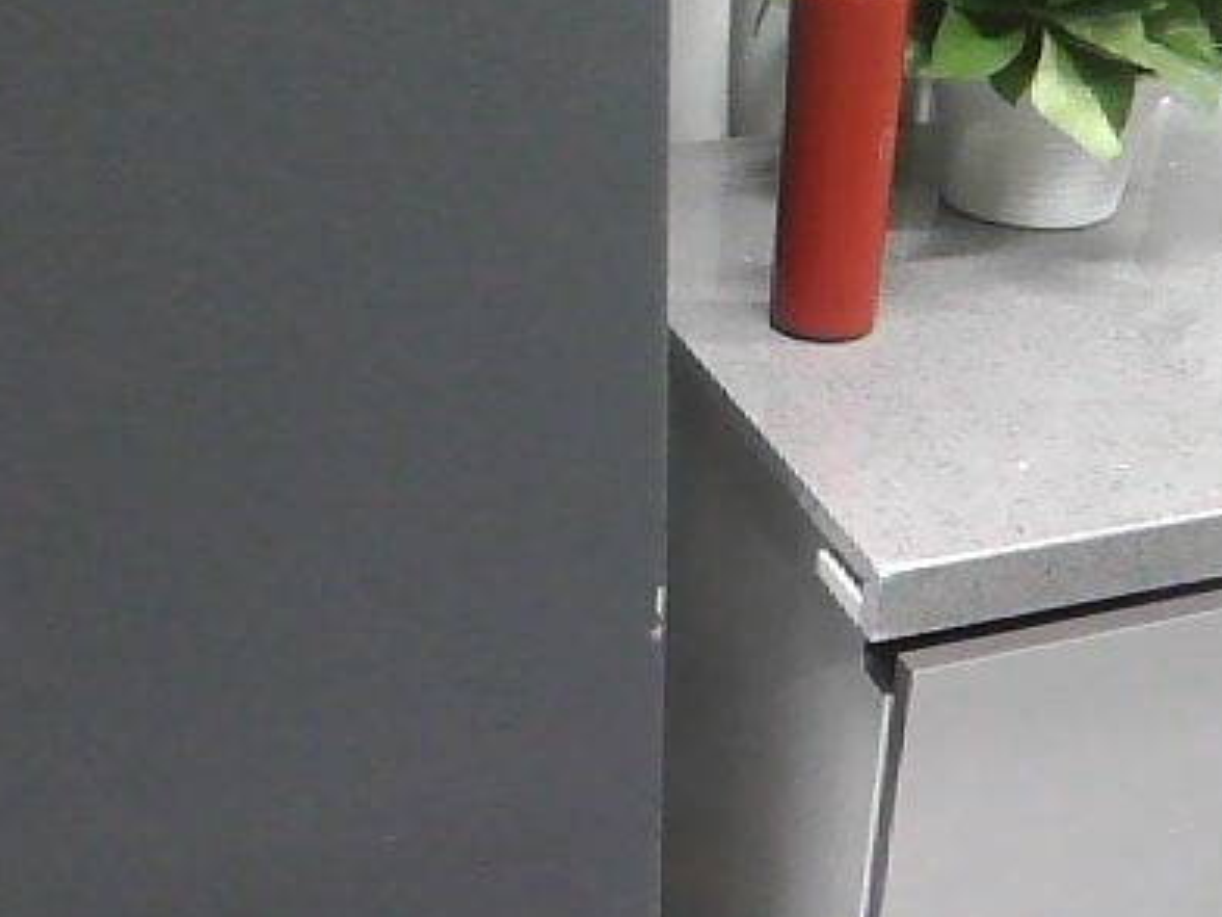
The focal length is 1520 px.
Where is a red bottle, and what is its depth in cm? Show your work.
Position in the image: (837, 145)
Edges: (783, 145), (894, 153)
Apparent size = sqrt((894 - 783)^2 + (153 - 145)^2) = 111 px
True size ≈ 6.3 cm
Depth = focal length * true size / apparent size = 1520 * 6.3 / 111 = 86.3 cm
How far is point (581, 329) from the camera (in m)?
0.587
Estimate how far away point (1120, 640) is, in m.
0.799
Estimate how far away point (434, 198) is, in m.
0.539
